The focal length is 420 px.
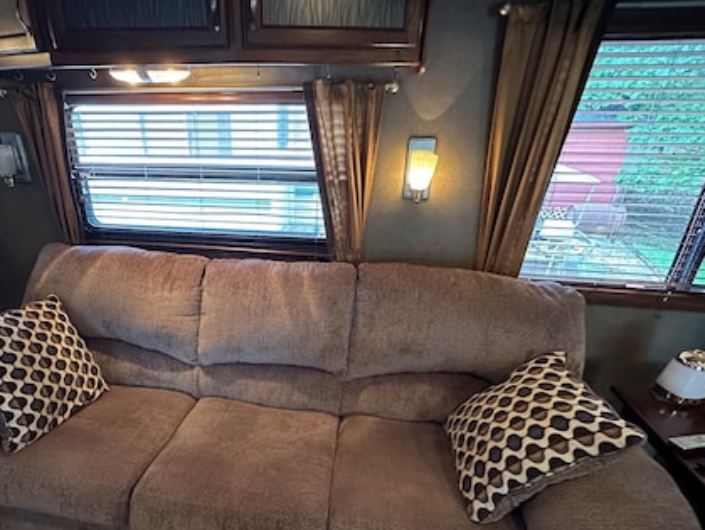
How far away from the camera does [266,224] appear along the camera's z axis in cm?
220

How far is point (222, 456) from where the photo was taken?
1347 mm

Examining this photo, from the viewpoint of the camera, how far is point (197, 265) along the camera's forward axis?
181 cm

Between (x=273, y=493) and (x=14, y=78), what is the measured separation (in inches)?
91.6

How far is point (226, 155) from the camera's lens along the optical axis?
83.2 inches

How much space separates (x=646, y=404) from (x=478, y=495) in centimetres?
98

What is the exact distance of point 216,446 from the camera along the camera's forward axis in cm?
139

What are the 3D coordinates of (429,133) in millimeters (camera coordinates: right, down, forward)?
(313, -562, 2022)

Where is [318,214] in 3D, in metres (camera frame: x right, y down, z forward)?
(-0.19, -0.24, 2.17)

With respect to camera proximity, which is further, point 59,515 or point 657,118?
point 657,118

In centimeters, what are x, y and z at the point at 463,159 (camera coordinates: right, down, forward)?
(47, -46, 206)

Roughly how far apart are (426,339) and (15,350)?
1572mm

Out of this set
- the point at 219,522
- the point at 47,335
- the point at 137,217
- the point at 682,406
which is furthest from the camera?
the point at 137,217

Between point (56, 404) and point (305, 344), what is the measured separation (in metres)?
0.99

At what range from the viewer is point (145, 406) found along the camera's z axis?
5.18ft

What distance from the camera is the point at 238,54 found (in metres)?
1.53

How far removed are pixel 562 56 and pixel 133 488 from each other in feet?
7.20

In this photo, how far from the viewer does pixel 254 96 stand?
199cm

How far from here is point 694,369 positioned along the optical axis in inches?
70.2

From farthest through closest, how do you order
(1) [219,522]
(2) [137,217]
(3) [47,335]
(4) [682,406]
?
(2) [137,217]
(4) [682,406]
(3) [47,335]
(1) [219,522]

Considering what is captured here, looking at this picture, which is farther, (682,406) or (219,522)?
(682,406)

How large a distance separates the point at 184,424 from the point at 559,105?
194 centimetres
